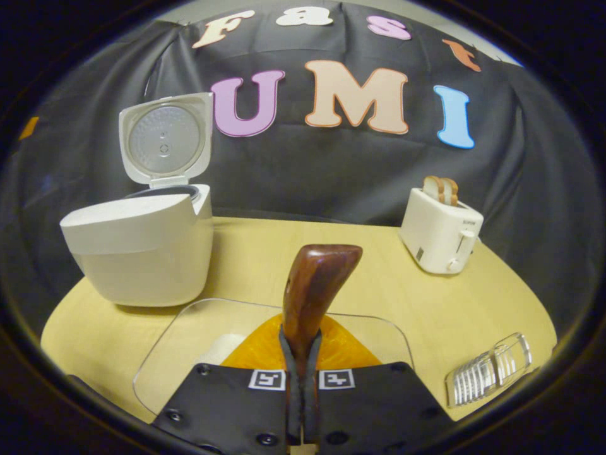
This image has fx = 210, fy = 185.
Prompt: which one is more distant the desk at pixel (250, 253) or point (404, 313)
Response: the desk at pixel (250, 253)

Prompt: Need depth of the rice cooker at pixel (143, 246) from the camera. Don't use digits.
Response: seventeen centimetres

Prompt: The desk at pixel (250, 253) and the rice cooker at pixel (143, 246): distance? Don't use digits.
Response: twenty-eight centimetres

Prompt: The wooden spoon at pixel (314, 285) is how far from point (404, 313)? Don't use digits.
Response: twenty-nine centimetres

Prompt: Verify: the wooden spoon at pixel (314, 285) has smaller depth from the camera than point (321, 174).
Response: yes

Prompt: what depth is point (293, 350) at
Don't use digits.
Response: nine centimetres

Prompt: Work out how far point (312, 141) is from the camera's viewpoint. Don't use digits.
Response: sixty-one centimetres

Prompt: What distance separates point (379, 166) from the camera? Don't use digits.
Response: sixty-three centimetres

